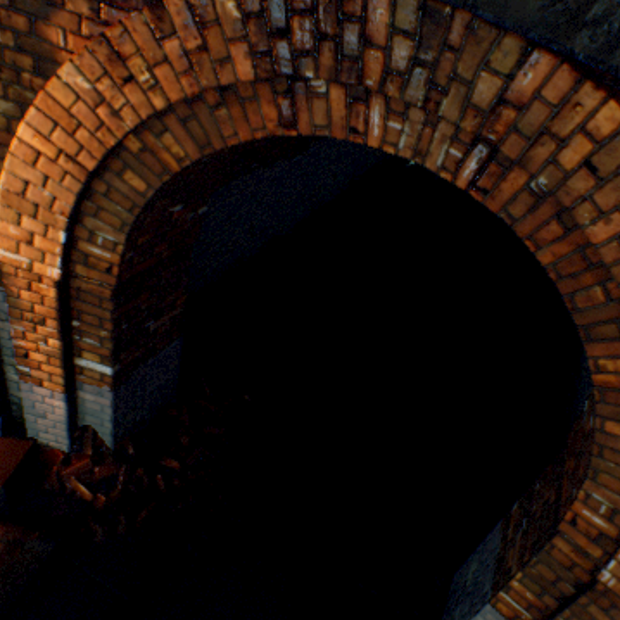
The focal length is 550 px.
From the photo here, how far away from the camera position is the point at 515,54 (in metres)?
2.11

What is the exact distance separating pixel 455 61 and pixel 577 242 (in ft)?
3.07

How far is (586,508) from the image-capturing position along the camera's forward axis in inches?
113

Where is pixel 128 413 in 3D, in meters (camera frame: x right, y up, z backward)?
(-1.56, -0.92, -4.91)

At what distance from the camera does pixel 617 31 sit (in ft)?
6.38

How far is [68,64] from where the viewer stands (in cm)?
287

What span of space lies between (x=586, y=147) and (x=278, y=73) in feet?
4.48

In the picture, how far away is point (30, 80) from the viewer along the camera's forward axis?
3128 millimetres

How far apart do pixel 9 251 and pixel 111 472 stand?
2256mm

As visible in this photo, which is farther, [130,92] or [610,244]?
[130,92]

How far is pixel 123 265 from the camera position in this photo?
12.4ft

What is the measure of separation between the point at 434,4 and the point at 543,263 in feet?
3.91

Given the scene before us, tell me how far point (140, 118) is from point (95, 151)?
0.36m

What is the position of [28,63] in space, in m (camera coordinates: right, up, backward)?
(-1.43, 1.25, -3.08)

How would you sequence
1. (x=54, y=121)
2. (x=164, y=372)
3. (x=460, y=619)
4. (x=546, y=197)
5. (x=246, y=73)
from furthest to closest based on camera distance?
(x=164, y=372) > (x=460, y=619) > (x=54, y=121) > (x=246, y=73) > (x=546, y=197)

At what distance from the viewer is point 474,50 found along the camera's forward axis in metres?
2.18

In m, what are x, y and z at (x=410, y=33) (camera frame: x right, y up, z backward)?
(0.41, 1.09, -2.27)

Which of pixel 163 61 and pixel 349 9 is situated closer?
pixel 349 9

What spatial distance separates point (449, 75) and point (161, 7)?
1.31 meters

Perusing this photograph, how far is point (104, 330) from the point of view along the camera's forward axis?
13.5 feet

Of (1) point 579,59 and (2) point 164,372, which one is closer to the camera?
(1) point 579,59

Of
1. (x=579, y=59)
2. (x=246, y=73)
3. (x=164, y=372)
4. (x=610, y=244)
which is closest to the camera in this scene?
(x=579, y=59)

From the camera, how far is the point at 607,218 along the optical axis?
2.17m
